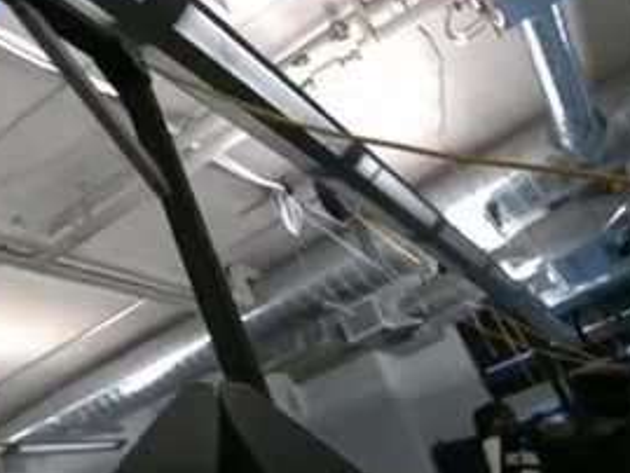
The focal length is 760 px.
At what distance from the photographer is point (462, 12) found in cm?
344.7

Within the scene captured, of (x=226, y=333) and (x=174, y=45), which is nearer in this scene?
(x=226, y=333)

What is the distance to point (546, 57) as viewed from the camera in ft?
12.32

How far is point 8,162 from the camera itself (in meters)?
3.23

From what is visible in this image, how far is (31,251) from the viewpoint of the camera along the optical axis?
3558mm

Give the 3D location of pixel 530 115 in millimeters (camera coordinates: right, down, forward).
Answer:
(1173, -672, 4705)

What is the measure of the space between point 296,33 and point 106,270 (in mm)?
1663

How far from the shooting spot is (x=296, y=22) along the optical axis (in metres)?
3.26

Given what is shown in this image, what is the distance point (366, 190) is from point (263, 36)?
804 millimetres

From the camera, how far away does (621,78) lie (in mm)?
4685

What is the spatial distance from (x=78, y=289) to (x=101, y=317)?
0.47 m

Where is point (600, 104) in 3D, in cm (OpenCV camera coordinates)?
(151.3, -71.2, 463.0)

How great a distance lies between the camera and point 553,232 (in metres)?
5.77

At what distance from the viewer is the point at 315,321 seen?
5.62 m

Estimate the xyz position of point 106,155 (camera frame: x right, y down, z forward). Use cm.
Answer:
(-98.1, -38.2, 348.5)

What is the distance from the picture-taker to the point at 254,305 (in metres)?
5.21

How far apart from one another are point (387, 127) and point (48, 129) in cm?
176.3

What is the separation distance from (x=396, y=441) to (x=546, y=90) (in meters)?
2.73

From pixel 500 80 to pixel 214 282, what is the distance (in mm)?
3561
